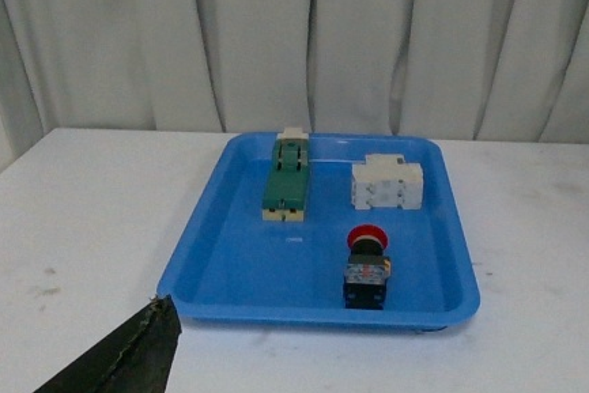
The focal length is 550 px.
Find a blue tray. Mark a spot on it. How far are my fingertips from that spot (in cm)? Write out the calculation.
Where the fingertips would meet: pixel (387, 304), depth ≈ 10.2 cm
Blue tray: pixel (241, 267), depth ≈ 51.6 cm
Ahead = object depth - fingertip depth = 51.6 - 10.2 = 41.4 cm
Right of the fingertips ≈ -10.2 cm
Down from the fingertips ≈ 5.2 cm
Distance = sqrt(ahead^2 + right^2 + down^2) = sqrt(41.4^2 + (-10.2)^2 + 5.2^2) = 43.0 cm
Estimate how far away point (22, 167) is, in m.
0.677
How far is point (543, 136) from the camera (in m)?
0.739
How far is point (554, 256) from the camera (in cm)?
54.0
